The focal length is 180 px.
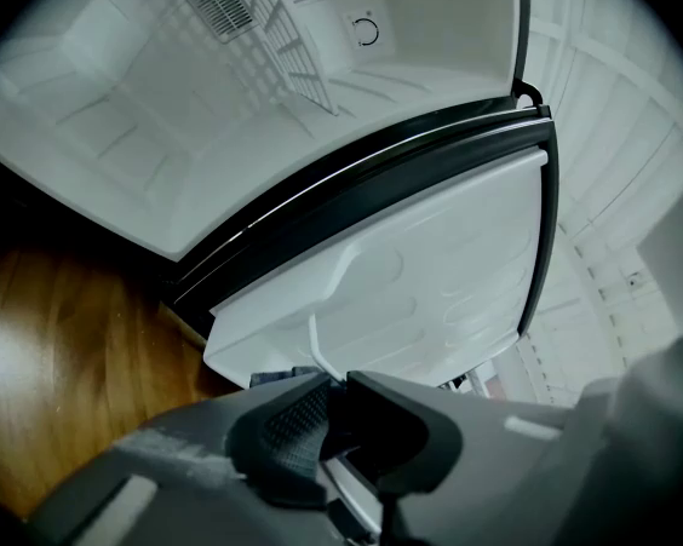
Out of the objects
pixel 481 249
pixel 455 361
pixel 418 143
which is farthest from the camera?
pixel 455 361

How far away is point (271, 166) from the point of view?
140mm

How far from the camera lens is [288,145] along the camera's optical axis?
0.469 feet

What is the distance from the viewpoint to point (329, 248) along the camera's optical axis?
0.136 meters

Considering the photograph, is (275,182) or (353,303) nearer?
(275,182)

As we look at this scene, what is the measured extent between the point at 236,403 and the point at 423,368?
310mm

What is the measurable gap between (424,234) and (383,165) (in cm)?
7.0

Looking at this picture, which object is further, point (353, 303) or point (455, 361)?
point (455, 361)

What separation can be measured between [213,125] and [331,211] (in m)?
0.280

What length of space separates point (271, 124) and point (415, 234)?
20.8 cm

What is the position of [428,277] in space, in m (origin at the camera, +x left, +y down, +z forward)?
(-0.089, 0.005, 0.180)

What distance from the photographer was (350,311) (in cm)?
18.7

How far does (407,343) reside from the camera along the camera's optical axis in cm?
23.3

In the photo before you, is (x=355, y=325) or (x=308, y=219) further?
(x=355, y=325)

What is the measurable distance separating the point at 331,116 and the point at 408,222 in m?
0.123

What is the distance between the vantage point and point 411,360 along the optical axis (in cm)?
25.8

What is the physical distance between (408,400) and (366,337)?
14.9 centimetres

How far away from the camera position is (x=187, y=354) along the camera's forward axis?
0.161 meters

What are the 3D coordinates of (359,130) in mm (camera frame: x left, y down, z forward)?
(-15, -116, 128)

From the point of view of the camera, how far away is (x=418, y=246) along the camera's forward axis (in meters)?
0.159

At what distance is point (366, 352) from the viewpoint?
23.0cm

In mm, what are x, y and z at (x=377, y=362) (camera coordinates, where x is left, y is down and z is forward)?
(-53, 130, 247)

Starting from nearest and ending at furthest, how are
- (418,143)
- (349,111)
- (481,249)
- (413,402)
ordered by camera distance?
(413,402) < (418,143) < (349,111) < (481,249)
